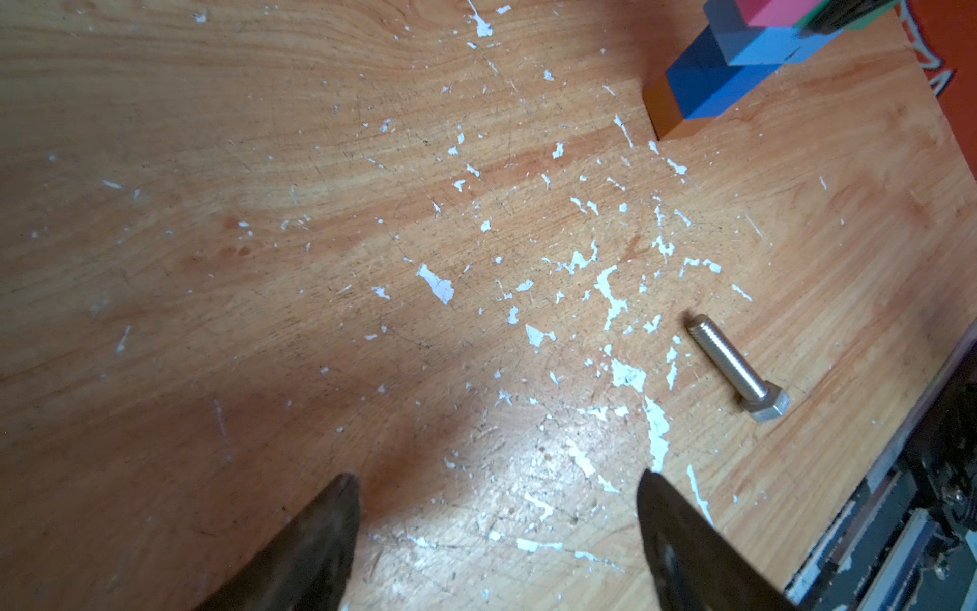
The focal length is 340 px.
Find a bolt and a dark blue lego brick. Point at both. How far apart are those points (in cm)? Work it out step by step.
Bolt: at (765, 401), depth: about 19.5 cm
Dark blue lego brick: at (710, 85), depth: about 19.1 cm
Difference across the image: about 17.0 cm
Depth difference = 19.5 - 19.1 = 0.4 cm
Distance = sqrt(difference across the image^2 + depth difference^2) = sqrt(17.0^2 + 0.4^2) = 17.0 cm
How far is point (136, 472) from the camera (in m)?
0.112
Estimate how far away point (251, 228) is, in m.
0.135
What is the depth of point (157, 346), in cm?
11.9
